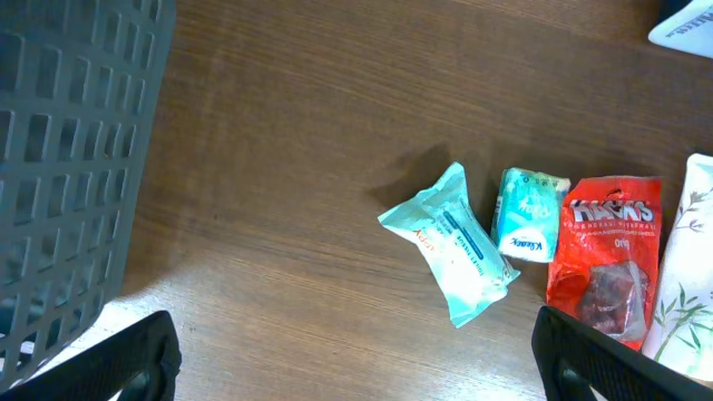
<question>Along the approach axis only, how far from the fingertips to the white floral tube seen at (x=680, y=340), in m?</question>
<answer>0.153</answer>
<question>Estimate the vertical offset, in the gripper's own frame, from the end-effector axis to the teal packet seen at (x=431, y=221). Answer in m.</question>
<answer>0.075 down</answer>
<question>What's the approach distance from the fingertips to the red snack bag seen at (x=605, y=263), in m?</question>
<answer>0.179</answer>
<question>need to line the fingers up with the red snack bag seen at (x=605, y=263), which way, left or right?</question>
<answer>right</answer>
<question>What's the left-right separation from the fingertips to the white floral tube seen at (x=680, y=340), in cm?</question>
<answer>27.6 to the right</answer>
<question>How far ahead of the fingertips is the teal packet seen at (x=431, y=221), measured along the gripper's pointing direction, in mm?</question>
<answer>193</answer>
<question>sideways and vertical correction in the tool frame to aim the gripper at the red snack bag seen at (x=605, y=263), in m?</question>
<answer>0.210 to the right and 0.109 down</answer>
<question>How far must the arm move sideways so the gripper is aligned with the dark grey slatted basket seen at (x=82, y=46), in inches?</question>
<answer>6.5 to the left</answer>
